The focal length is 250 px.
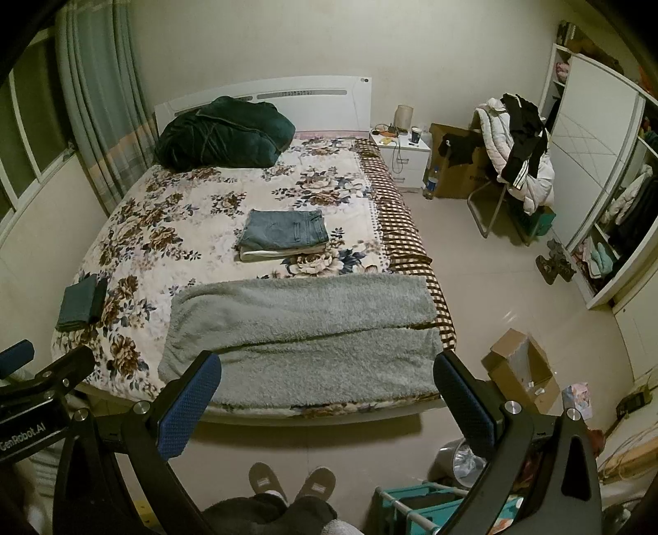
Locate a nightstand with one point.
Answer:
[405,154]

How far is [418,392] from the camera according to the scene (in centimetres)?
99.1

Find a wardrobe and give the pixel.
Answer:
(596, 165)

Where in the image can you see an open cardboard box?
(520, 371)

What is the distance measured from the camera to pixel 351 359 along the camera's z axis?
105.6 cm

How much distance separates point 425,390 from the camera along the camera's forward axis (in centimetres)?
99.6

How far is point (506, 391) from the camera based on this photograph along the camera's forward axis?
1.689 meters
